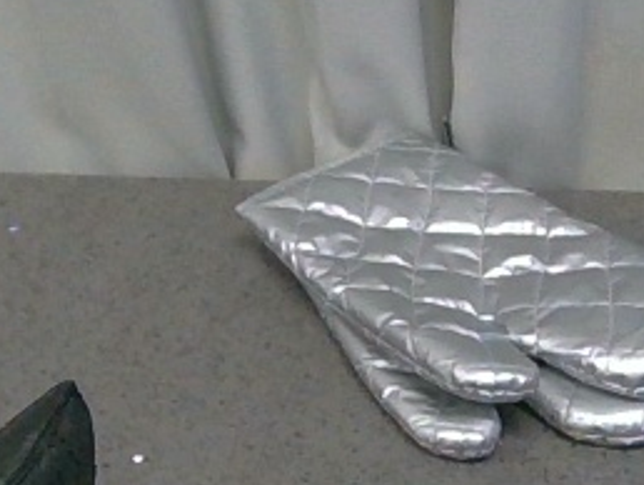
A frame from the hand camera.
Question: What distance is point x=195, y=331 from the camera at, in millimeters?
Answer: 559 mm.

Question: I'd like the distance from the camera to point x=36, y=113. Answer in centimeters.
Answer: 68 cm.

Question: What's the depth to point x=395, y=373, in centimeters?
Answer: 50 cm.

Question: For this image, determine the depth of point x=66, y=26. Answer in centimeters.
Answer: 64 cm.

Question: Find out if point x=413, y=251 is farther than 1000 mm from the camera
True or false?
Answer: False.

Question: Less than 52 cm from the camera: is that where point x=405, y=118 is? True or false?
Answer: False.

